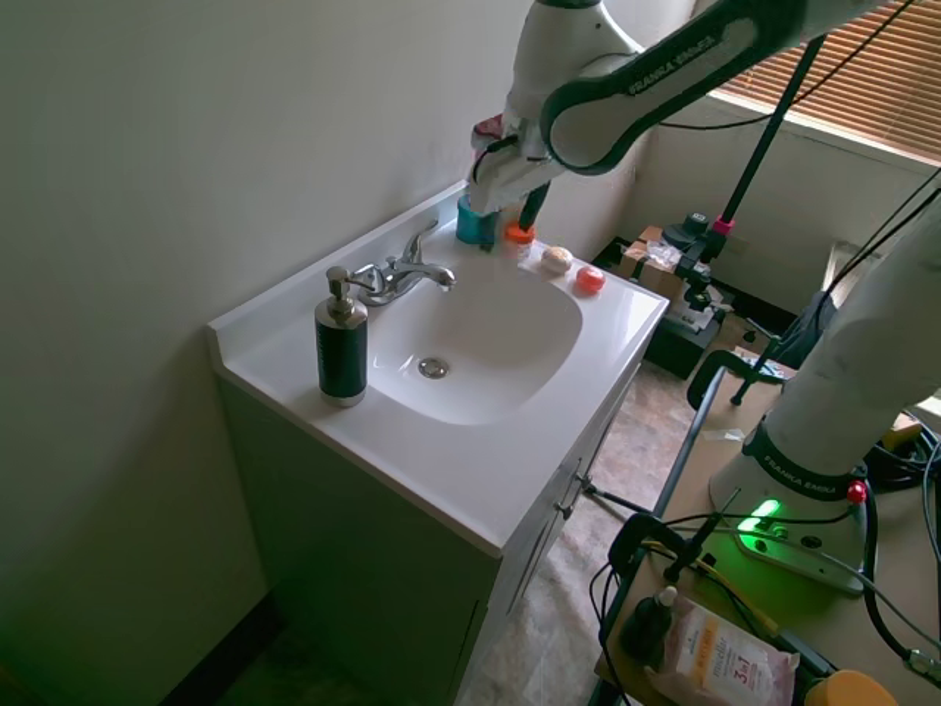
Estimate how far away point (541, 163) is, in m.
0.755
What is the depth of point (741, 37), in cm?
49.5
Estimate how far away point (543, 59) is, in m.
0.643
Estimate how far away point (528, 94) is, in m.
0.681
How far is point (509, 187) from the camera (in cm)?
75.3
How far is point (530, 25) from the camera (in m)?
0.637
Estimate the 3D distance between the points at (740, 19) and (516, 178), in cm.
32.1
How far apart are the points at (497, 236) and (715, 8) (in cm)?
39.2
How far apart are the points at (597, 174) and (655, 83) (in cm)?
11.0
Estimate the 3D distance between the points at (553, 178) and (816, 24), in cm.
38.5
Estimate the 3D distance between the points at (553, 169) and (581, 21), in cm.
22.2
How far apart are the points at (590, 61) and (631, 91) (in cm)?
12.4
